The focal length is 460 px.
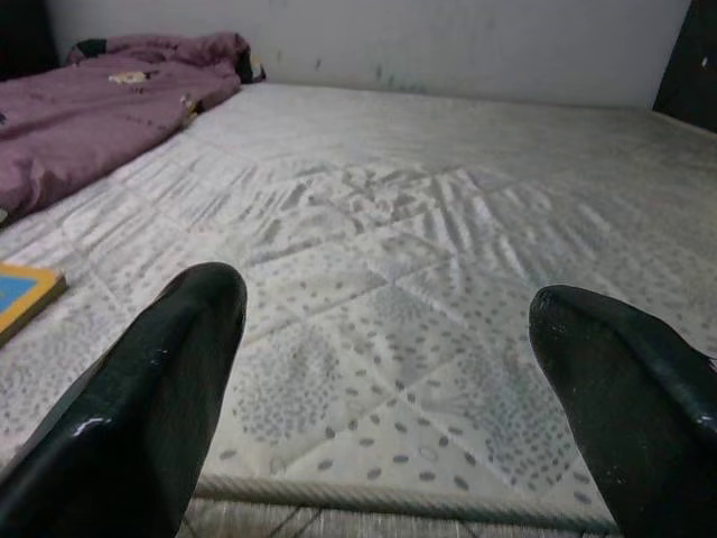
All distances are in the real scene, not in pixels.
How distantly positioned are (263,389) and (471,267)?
0.239 meters

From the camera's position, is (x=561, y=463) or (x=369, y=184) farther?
(x=369, y=184)

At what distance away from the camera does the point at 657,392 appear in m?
0.063

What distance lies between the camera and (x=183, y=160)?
67.2 centimetres

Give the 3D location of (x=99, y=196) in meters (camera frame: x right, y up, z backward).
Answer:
(-0.309, 0.088, -0.535)

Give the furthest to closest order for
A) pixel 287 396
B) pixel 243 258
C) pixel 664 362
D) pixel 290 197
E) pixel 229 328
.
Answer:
pixel 290 197 → pixel 243 258 → pixel 287 396 → pixel 229 328 → pixel 664 362

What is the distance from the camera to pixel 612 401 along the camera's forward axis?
7.2 cm

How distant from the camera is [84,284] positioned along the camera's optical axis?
37.4 centimetres

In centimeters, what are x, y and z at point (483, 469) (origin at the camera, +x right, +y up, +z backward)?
(6.6, -10.6, -24.4)

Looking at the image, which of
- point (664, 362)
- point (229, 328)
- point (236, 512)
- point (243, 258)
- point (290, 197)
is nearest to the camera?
point (664, 362)

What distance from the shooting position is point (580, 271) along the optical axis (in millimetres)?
444

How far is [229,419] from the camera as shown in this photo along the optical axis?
0.262 meters

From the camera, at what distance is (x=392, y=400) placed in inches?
11.13

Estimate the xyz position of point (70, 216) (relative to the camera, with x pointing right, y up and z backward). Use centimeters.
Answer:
(-31.1, 5.8, -48.5)

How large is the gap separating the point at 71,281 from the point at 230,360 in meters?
0.354

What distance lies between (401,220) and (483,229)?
94 mm

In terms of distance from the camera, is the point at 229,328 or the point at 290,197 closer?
the point at 229,328

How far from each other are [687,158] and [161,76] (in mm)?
1157

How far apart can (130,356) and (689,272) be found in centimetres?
53.6

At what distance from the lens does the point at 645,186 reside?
70.7 cm

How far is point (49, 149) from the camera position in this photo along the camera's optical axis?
0.568 metres

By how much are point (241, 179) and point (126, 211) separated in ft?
0.515

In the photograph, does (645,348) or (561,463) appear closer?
(645,348)
